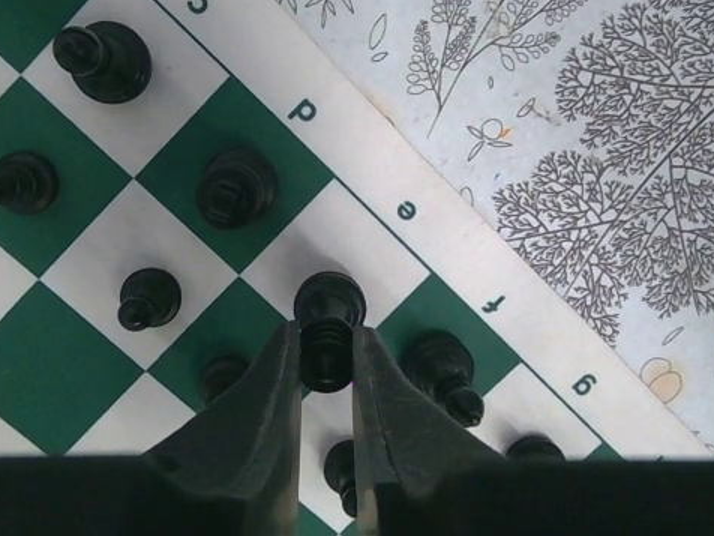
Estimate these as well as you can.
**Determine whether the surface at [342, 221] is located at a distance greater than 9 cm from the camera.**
Yes.

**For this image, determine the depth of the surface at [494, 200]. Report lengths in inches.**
7 in.

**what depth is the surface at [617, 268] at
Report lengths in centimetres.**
18 cm.

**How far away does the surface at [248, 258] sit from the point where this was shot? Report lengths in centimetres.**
17 cm.

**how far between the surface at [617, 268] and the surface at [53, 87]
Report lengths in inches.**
6 in.

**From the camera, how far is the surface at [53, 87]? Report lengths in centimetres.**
16 cm.

